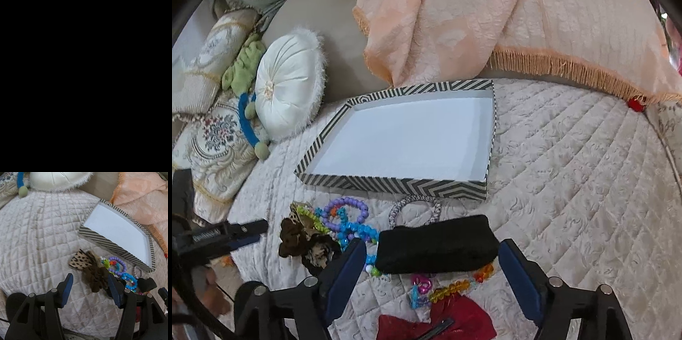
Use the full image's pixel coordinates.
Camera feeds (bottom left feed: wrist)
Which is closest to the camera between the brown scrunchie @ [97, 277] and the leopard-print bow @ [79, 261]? Looking at the brown scrunchie @ [97, 277] and the leopard-print bow @ [79, 261], what sits nearer the lens is the brown scrunchie.
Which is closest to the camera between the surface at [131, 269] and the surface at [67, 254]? Looking at the surface at [131, 269] and the surface at [67, 254], what sits nearer the lens is the surface at [67, 254].
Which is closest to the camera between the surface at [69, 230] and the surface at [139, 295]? Looking at the surface at [69, 230] and the surface at [139, 295], what sits nearer the lens is the surface at [139, 295].
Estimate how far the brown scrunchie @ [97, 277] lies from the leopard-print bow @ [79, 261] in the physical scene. The segment joining the leopard-print bow @ [79, 261] and the brown scrunchie @ [97, 277] has a length of 5.9 centimeters.
